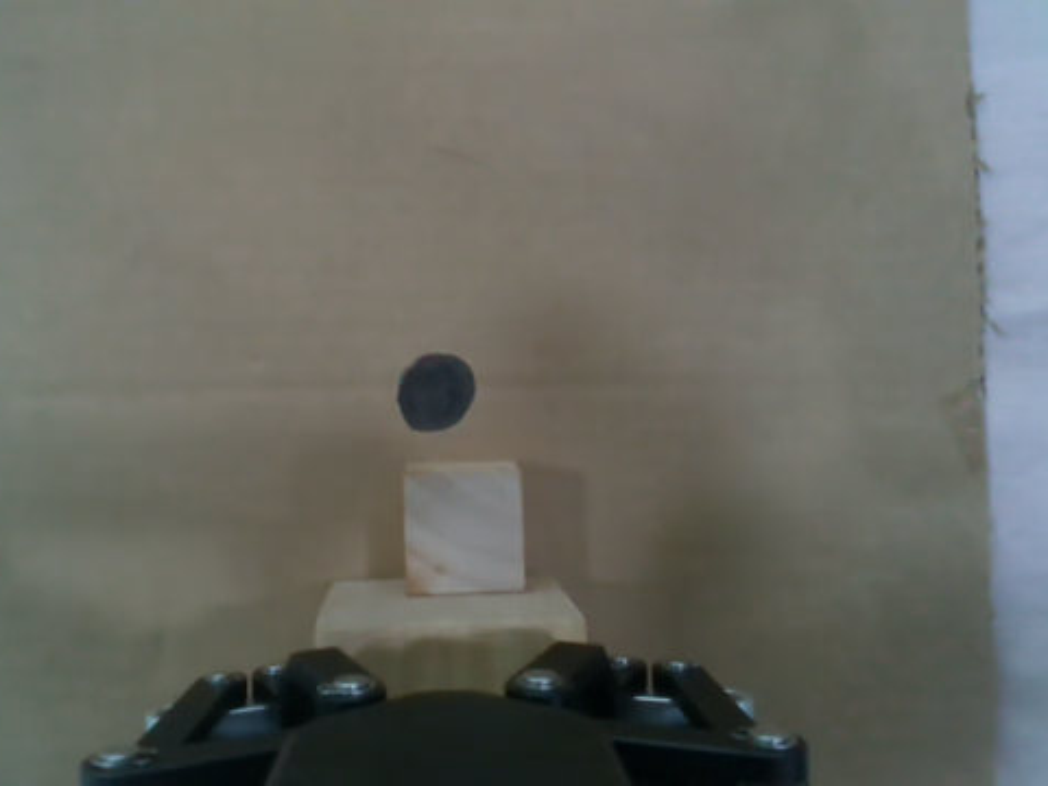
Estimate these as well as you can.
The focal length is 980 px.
(1) What's the range from the camera to the block seen at (x=463, y=501)?
Solution: 201 mm
(2) What's the range from the camera to the brown paper sheet?
Solution: 280 mm
(3) Judging by the image, how wide do you think the block seen at (x=463, y=501) is?
Solution: 24 mm
